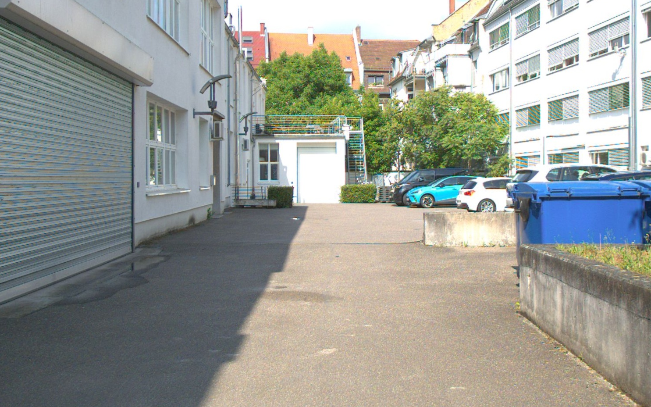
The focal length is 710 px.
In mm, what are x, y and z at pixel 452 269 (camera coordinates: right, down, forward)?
(2011, 989, 11325)

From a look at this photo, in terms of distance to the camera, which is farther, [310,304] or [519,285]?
[310,304]

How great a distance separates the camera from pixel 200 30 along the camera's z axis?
21.8 metres

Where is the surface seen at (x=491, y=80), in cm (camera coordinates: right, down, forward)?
(1290, -915, 5505)

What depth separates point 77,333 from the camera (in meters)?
6.86

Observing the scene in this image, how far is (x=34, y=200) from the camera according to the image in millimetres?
9275

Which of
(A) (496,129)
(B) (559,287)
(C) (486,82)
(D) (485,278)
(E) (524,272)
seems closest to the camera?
(B) (559,287)

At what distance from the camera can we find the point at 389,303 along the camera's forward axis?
8.36m

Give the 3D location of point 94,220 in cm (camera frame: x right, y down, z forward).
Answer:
(-386, 28, 1179)

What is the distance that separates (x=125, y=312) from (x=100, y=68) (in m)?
5.39

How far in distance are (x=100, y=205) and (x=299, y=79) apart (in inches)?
2442

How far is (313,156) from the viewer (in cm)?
4466

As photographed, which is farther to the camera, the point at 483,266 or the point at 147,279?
the point at 483,266

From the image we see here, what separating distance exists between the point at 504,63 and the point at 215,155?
30.4 m

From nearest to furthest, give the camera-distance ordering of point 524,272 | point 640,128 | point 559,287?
point 559,287
point 524,272
point 640,128

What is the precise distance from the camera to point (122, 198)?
1335 centimetres

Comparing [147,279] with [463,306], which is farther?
[147,279]

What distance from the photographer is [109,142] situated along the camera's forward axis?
12.6 m

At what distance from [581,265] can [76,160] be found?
7746 millimetres

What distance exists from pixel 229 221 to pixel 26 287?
13358 millimetres

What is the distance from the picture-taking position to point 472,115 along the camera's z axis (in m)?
49.4

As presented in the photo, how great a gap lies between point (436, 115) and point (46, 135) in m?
43.9

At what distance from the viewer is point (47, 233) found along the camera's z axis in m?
9.66
